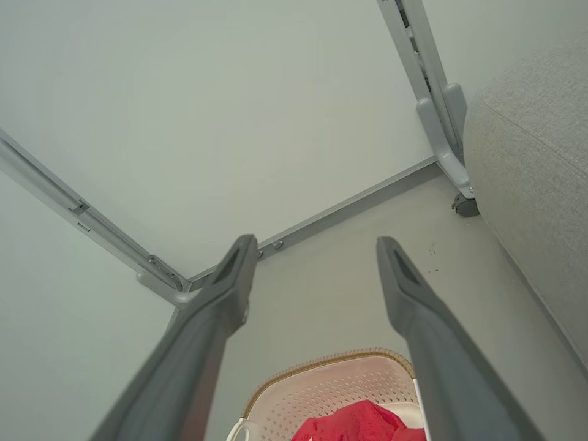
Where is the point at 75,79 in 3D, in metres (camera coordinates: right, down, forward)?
(-0.522, -0.337, 0.716)

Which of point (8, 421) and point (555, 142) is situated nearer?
point (555, 142)

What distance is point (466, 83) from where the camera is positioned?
677 millimetres

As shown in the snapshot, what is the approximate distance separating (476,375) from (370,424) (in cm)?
40.4

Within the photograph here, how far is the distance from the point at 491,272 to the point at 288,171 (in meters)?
0.537

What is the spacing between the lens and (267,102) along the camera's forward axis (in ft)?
2.401

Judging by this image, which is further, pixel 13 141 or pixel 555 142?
pixel 13 141

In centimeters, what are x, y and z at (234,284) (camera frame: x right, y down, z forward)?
(-1.7, 1.8, 8.7)

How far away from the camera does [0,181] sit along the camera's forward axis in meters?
0.714

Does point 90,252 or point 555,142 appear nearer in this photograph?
point 555,142

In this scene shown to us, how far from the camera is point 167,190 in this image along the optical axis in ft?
2.927

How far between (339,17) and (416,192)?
1.585 ft

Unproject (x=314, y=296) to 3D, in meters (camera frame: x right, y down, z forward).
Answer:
(0.055, 0.201, 0.795)

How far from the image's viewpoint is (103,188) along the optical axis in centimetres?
89.6

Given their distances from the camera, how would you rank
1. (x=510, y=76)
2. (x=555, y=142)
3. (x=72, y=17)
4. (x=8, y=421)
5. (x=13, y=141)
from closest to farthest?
(x=555, y=142), (x=510, y=76), (x=8, y=421), (x=72, y=17), (x=13, y=141)

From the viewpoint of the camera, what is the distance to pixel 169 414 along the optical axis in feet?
0.182

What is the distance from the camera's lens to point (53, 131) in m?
0.793

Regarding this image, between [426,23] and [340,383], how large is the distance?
723 millimetres

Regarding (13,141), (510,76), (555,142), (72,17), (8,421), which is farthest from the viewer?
(13,141)

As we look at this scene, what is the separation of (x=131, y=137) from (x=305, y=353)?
0.701 metres

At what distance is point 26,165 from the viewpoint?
31.38 inches

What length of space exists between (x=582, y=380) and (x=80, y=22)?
110.4cm

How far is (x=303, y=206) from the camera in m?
0.903
